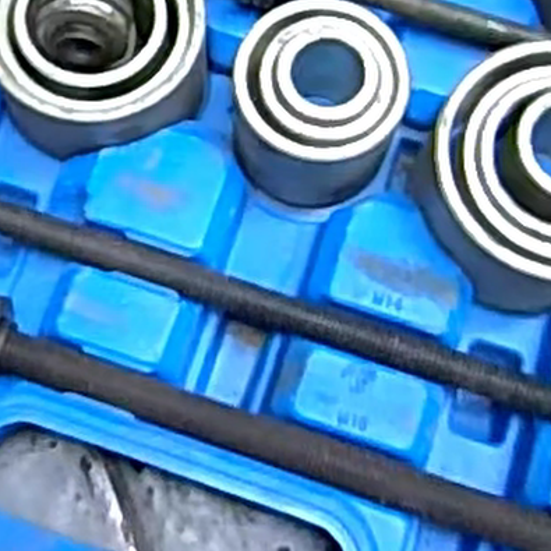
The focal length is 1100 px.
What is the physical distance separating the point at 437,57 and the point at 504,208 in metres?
0.085

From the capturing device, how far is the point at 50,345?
394 millimetres

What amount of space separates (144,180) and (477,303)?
5.32 inches

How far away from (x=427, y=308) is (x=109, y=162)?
0.423 feet

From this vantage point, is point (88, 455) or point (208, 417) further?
point (88, 455)

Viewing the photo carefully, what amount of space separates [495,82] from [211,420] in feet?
0.512

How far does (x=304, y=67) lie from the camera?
0.386 m

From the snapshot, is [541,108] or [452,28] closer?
[541,108]

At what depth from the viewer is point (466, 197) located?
385 mm

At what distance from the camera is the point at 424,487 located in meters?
0.389

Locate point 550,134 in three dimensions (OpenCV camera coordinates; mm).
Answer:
(95, -49, 381)

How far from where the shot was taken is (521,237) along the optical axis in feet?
1.246

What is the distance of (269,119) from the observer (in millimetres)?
380

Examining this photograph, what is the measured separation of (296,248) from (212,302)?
0.156ft

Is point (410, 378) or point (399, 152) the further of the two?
point (399, 152)

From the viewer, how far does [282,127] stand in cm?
38.0

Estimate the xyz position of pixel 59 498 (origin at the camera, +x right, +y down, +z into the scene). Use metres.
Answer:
(-0.083, 0.085, 0.425)

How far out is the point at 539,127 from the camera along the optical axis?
1.250 ft

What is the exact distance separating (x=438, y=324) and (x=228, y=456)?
3.51 inches

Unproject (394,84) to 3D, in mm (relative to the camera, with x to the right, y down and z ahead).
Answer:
(42, -67, 384)

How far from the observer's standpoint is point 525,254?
38.1 centimetres
